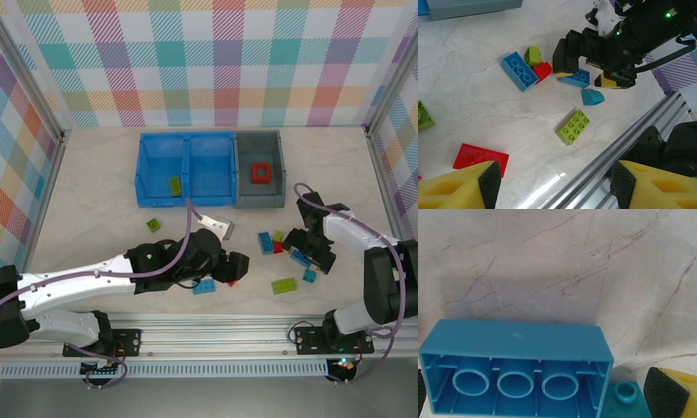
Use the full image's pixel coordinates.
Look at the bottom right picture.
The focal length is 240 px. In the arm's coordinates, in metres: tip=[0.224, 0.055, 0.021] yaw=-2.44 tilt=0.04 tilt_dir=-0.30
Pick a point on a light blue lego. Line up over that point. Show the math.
Light blue lego: at (515, 373)
Going straight down, the gripper lands at: (534, 381)
Gap right in the image ≈ -0.005 m
Gap up in the image ≈ 0.014 m
Image right, in the arm's axes = (cos(yaw), sin(yaw)) = (cos(-2.44), sin(-2.44)) = (-0.764, -0.645)
Image up, in the arm's axes = (-sin(yaw), cos(yaw)) = (0.645, -0.764)
Move = gap right * image right + gap up * image up = -0.005 * (-0.764, -0.645) + 0.014 * (0.645, -0.764) = (0.013, -0.007) m
Target = tip + move = (0.224, 0.055) + (0.013, -0.007) = (0.237, 0.048) m
Distance to move = sqrt(0.013^2 + (-0.007)^2) = 0.015 m
Lined up before moving (within 0.02 m)? 0.015 < 0.02, so yes
